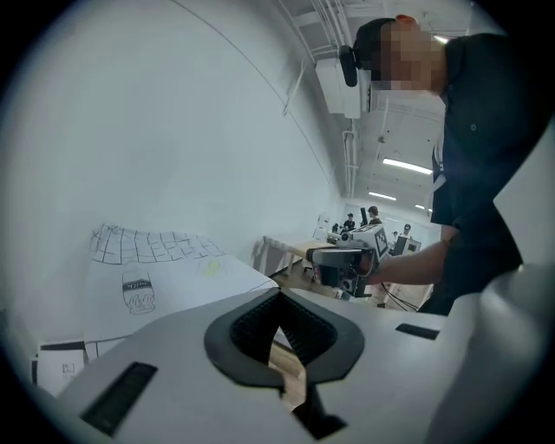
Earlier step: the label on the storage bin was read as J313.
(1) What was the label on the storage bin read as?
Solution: The storage bin's label was read as J313.
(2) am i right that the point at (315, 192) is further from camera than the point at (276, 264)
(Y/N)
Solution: Y
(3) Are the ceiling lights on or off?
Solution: They are on.
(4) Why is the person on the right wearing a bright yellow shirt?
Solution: The shirt is dark, not yellow.
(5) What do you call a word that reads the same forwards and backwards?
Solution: A word that reads the same in both directions is called a palindrome.
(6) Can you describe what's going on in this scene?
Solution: A person in a dark shirt and a cap stands at the right, with a handheld device near their hand, in a white-walled room with bright ceiling lights. A black gripper is in the foreground, and a white surface with line drawings is on the left. More people and a table can be seen in the background.
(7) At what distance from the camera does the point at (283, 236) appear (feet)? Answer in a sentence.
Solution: The point at (283, 236) is at a depth of 5.0 ft.
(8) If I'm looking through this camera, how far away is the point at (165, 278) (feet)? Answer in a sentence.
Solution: The point at (165, 278) has a depth from the camera of 1.1 ft.
